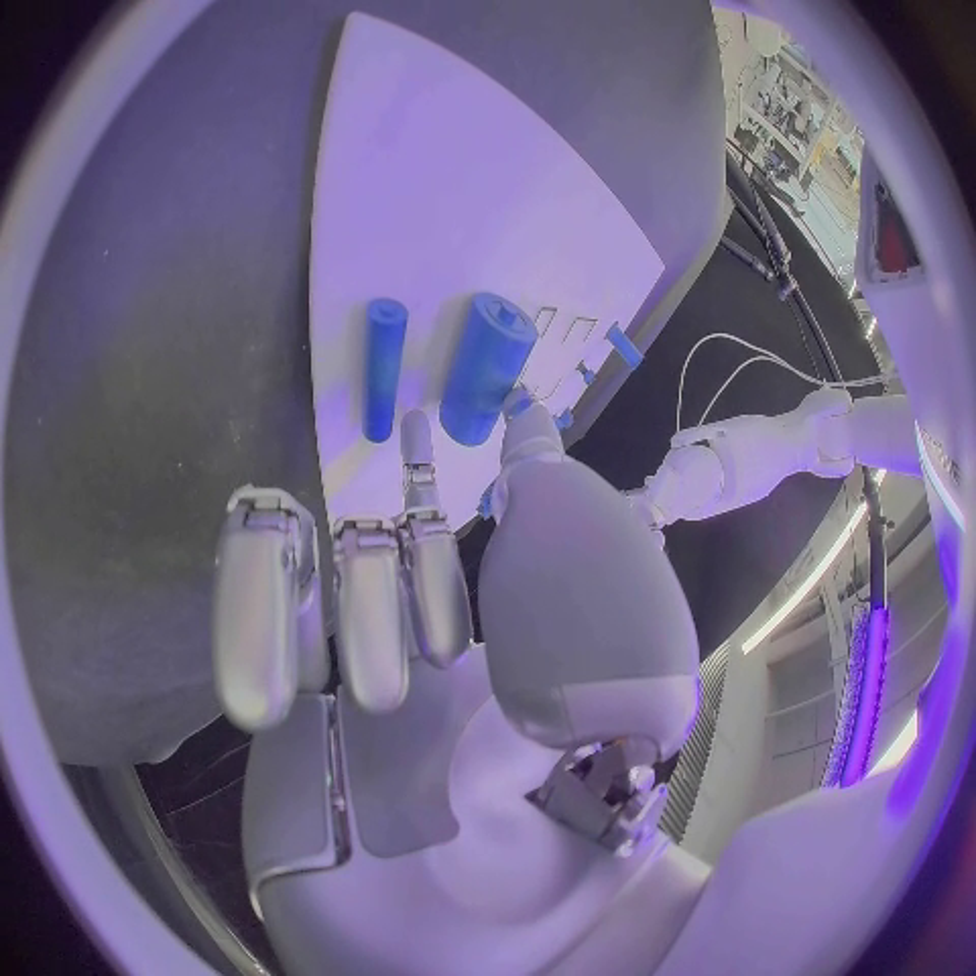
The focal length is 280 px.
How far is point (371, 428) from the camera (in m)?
0.109
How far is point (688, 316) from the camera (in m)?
0.534
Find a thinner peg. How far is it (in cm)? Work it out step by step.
Position in the image: (383, 364)
Edges: (381, 442), (387, 300)
Size in pixels = √((387 - 381)² + (442 - 300)²) = 142 px
Actual size ≈ 4.9 cm
Distance from the camera = focal length · actual size / size in pixels = 280 · 4.9 / 142 = 9.7 cm
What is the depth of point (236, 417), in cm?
7.5
